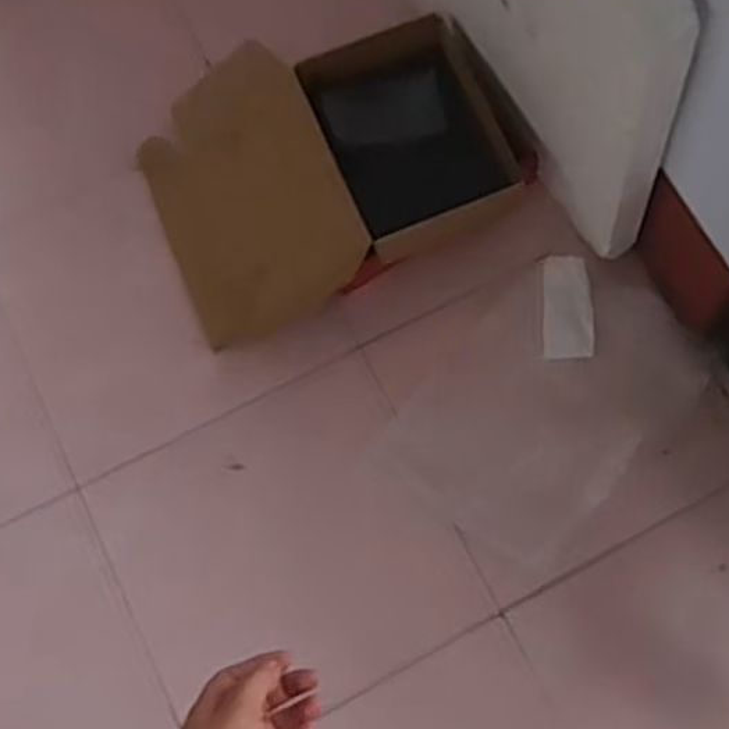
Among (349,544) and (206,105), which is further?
(206,105)

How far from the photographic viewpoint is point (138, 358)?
163.8 centimetres

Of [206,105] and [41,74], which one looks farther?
[41,74]

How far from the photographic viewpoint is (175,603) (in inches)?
58.44

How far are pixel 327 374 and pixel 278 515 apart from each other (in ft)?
0.838

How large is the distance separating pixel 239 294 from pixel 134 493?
14.79 inches

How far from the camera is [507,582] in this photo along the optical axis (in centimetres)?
143.0

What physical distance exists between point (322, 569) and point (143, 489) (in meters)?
0.324

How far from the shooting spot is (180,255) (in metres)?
1.649

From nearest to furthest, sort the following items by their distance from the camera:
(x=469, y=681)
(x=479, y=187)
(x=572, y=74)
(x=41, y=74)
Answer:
(x=572, y=74)
(x=469, y=681)
(x=479, y=187)
(x=41, y=74)

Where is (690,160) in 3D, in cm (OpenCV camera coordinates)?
(46.8, -29.2, 121.8)

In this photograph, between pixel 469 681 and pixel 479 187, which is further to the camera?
pixel 479 187

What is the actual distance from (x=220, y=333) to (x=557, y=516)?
2.177 ft

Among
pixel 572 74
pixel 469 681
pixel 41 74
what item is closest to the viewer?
pixel 572 74

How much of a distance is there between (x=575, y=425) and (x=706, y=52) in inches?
25.86

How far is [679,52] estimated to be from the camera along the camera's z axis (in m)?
1.023

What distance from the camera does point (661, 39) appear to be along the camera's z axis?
99.3 cm

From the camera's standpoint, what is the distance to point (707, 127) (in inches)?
44.56

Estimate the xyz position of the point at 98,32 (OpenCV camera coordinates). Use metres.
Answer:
(-0.517, -0.665, 1.952)

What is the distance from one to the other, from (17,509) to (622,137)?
135.3 centimetres

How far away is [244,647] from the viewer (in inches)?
56.76

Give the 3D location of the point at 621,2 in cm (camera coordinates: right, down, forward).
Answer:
(30.3, -42.3, 101.9)

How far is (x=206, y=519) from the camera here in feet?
5.030
